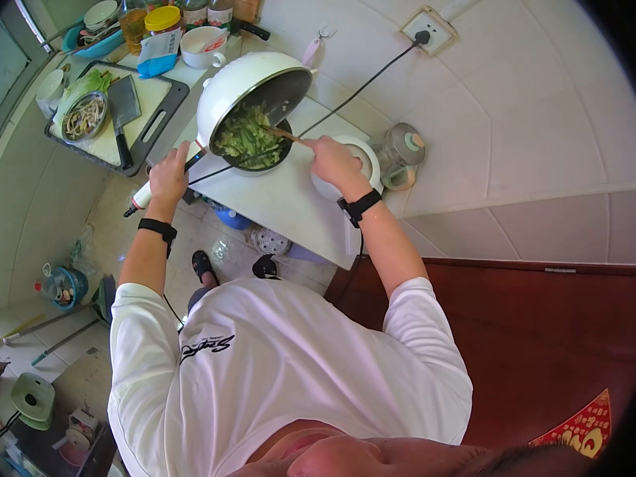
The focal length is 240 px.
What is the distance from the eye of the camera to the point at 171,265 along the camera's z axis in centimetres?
118.4

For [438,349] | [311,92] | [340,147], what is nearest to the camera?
[438,349]

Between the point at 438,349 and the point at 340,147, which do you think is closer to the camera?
the point at 438,349

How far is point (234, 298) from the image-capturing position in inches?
14.93

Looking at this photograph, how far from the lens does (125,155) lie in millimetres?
398

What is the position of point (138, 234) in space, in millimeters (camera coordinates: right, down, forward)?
(-307, -8, 337)

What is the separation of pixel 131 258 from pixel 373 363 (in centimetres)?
39.2

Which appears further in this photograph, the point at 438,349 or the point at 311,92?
the point at 311,92

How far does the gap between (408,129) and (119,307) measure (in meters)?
0.840

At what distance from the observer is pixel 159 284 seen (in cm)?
34.1

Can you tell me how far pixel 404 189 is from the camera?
73.8 cm

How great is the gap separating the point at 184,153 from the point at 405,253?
0.463m

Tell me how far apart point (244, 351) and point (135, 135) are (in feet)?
1.792

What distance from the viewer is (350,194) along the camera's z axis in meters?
0.429

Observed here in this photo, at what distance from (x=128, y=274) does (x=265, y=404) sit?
28.8 centimetres

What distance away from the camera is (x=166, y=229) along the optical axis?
15.44 inches

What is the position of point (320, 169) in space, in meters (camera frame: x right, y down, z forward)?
(0.006, -0.130, 0.448)

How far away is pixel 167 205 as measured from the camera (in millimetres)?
393

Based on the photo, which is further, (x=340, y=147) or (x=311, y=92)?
(x=311, y=92)

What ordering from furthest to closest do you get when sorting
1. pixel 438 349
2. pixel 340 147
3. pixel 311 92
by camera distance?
1. pixel 311 92
2. pixel 340 147
3. pixel 438 349

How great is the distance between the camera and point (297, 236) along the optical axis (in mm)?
721

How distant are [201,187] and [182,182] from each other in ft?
0.629

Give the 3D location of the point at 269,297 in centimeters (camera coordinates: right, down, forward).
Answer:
(-7.8, 9.5, 38.2)
